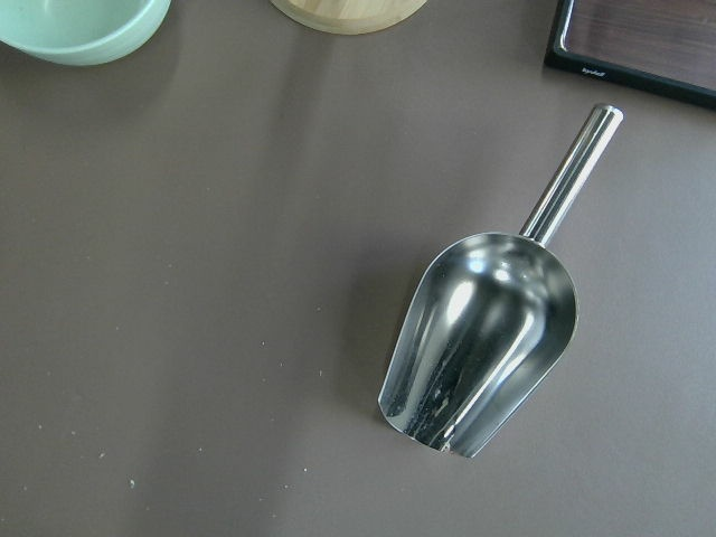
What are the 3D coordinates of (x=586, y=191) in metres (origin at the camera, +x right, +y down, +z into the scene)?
(0.158, -0.052, 0.359)

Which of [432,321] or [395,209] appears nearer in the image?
[432,321]

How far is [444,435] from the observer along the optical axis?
1.063ft

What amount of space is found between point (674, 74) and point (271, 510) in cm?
40.5

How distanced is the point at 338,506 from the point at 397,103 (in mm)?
275

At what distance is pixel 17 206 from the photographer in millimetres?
354

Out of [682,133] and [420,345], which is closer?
[420,345]

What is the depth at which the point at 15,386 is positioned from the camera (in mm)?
341

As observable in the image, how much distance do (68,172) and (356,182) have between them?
198 mm

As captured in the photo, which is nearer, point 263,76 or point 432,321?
point 432,321

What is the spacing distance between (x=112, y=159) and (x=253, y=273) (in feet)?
0.42

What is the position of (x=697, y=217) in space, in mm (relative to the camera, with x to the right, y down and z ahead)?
(235, -34, 358)

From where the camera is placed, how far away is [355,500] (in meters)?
0.34

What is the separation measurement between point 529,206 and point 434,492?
0.664ft

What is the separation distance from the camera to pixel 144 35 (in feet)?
1.10

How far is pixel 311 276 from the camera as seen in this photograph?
35.1 centimetres

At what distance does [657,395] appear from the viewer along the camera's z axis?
0.34 meters

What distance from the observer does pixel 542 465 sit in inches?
13.38

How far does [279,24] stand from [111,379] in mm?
272

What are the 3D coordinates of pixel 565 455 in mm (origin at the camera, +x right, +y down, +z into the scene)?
(136, 125, 341)

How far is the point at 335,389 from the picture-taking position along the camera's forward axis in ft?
1.13
